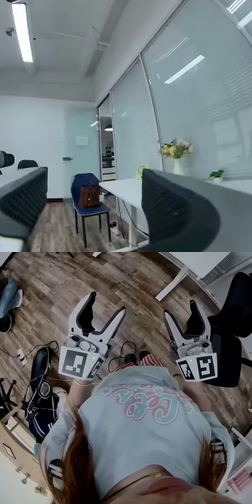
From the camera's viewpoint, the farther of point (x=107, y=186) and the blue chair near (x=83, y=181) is the blue chair near (x=83, y=181).
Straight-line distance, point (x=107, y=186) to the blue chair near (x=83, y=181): 0.69 metres.
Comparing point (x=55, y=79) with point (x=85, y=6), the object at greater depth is point (x=55, y=79).
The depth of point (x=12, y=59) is 1.96 metres.
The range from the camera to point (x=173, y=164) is 1.24 metres.
